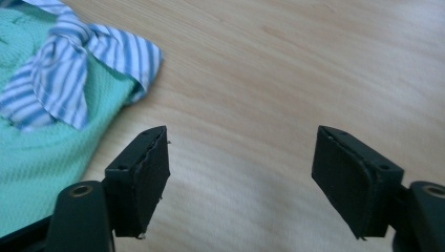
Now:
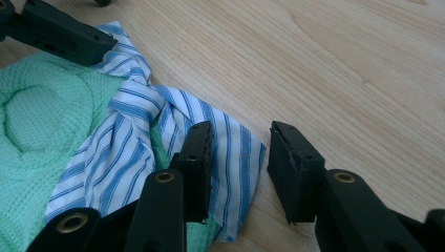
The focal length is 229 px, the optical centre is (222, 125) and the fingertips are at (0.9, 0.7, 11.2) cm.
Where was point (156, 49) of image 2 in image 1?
[86, 10]
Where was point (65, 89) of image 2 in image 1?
[7, 32]
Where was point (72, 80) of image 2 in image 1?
[11, 26]
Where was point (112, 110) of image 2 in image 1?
[52, 33]
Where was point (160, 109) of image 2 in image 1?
[88, 35]
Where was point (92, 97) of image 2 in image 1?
[32, 36]
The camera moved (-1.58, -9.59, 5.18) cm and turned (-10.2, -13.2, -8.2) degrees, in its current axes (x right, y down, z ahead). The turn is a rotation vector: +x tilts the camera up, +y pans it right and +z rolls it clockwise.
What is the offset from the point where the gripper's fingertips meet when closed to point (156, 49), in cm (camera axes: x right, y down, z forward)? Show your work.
In image 1: (86, 10)
Lens distortion: small
Corrected for the turn = (86, 10) rotated by (10.2, 13.2, 8.2) degrees = (159, -47)
Disparity in y = -47 - 49 = -96 px
Pixels from centre = -47 - 125 = -172 px
Depth = (focal length * move down - pixels from centre * move ahead) / disparity = (229 * (-9.59) - (-172) * 5.18) / (-96) = (-2196.11 - (-890.96)) / (-96) = -1305.15 / (-96) = 13.6 cm
Right of the camera = (x - centre x) * depth / focal length = (156 - 222) * 13.6 / 229 = -3.9 cm
Down from the camera = (y - centre y) * depth / focal length = (49 - 125) * 13.6 / 229 = -4.5 cm
Offset = (right, down, depth) - fingertips = (-3.9, -4.5, 13.6) - (0.9, 0.7, 11.2) = (-4.8, -5.2, 2.4) cm
Is that point where the fingertips would close? no
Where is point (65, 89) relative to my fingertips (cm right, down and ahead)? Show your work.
In image 1: (7, 32)
Lens distortion: small
Corrected for the turn = (7, 32) rotated by (10.2, 13.2, 8.2) degrees = (91, -24)
Disparity in y = -24 - 89 = -113 px
Pixels from centre = -24 - 125 = -149 px
Depth = (focal length * move down - pixels from centre * move ahead) / disparity = (229 * (-9.59) - (-149) * 5.18) / (-113) = (-2196.11 - (-771.82)) / (-113) = -1424.29 / (-113) = 12.6 cm
Right of the camera = (x - centre x) * depth / focal length = (65 - 222) * 12.6 / 229 = -8.6 cm
Down from the camera = (y - centre y) * depth / focal length = (89 - 125) * 12.6 / 229 = -2.0 cm
Offset = (right, down, depth) - fingertips = (-8.6, -2.0, 12.6) - (0.9, 0.7, 11.2) = (-9.5, -2.7, 1.4) cm
Is that point where the fingertips would close? no
